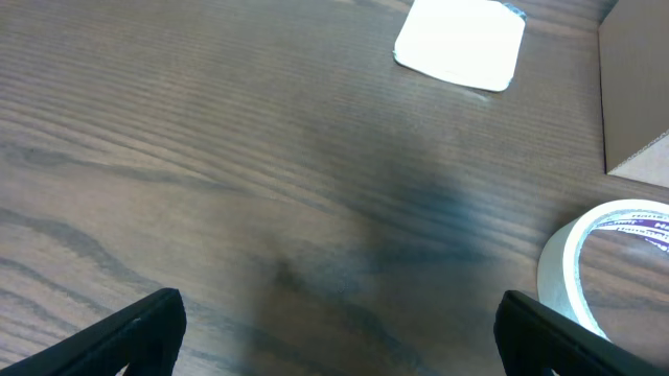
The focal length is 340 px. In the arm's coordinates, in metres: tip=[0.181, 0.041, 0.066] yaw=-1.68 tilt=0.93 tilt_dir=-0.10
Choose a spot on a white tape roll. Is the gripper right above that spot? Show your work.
White tape roll: pixel (638, 217)
Spot straight below the gripper: (336, 331)
Offset right in the image ≈ 0.152 m
Offset up in the image ≈ 0.052 m
Image right, in the arm's axes = (cos(yaw), sin(yaw)) = (cos(-1.68), sin(-1.68)) = (-0.109, -0.994)
Image up, in the arm's axes = (-sin(yaw), cos(yaw)) = (0.994, -0.109)
Move = offset right · image right + offset up · image up = 0.152 · (-0.109, -0.994) + 0.052 · (0.994, -0.109) = (0.035, -0.157) m
Goal = tip + move = (0.181, 0.041) + (0.035, -0.157) = (0.216, -0.116) m
Length of the move = √(0.035² + (-0.157)²) = 0.161 m
Lined up (within 0.02 m)? 0.161 ≥ 0.02, so no
